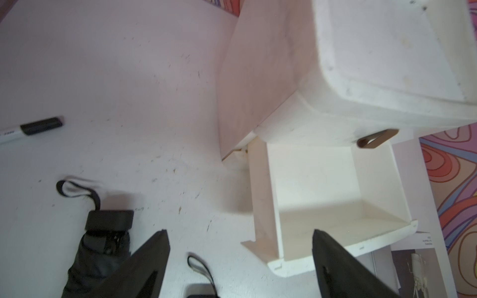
Prompt: From the wrist camera view, how far is the marker pen at (47, 124) from the fingertips? Use a full sentence.
Response: The marker pen at (47, 124) sits 32.3 cm from the gripper's fingertips.

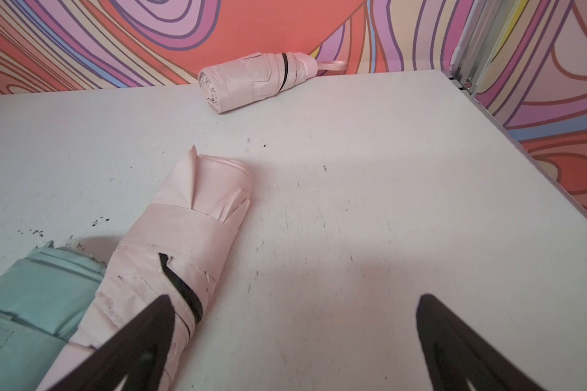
Prompt: From the wrist camera view, how far is the pink umbrella at (238, 83) from the fingertips? Use a full sentence.
Response: The pink umbrella at (238, 83) sits 26.3 cm from the gripper's fingertips.

